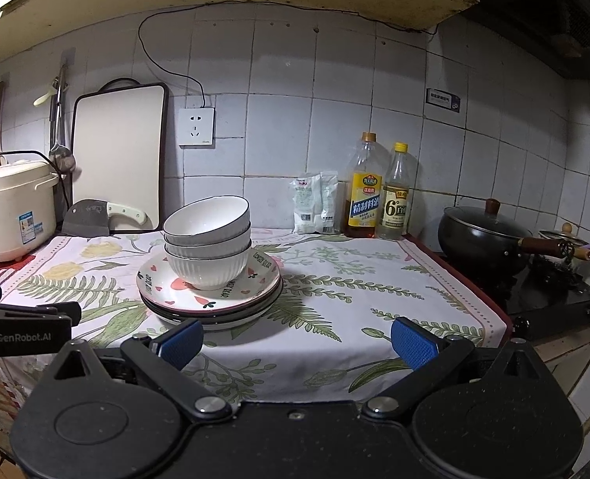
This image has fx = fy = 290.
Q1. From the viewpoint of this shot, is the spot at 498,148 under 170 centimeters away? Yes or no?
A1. Yes.

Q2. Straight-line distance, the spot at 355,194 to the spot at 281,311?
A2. 38.4 centimeters.

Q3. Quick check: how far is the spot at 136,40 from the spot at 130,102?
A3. 17.9 centimeters.

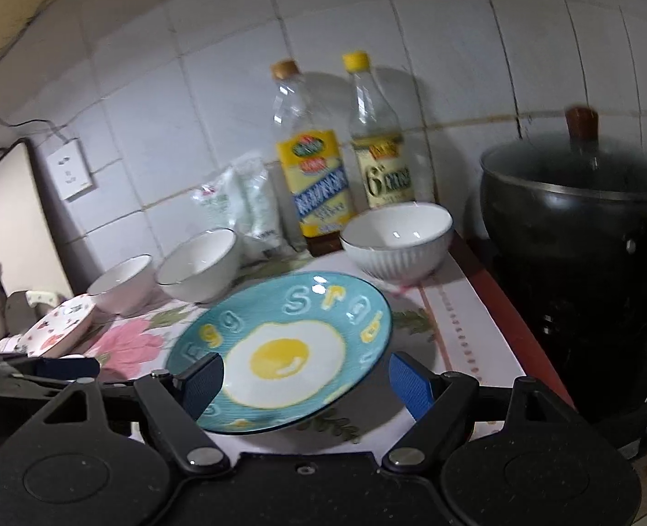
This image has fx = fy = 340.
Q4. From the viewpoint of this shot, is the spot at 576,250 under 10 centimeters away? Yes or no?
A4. No.

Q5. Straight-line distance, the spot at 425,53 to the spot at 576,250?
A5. 32.5 centimeters.

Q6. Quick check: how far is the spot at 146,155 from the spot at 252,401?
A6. 41.4 centimeters.

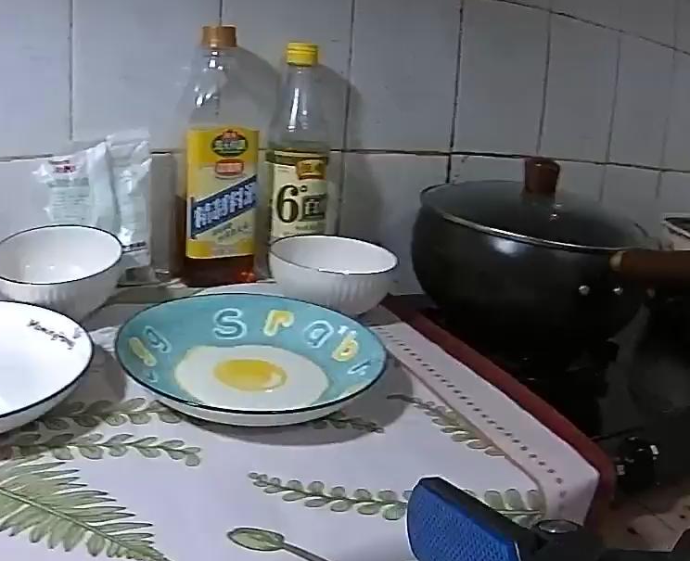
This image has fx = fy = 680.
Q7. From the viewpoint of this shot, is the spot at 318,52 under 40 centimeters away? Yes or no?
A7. No.

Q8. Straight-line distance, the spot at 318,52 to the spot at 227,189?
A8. 19.6 centimeters.

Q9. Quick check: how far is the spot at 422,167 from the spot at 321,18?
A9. 22.3 centimeters.

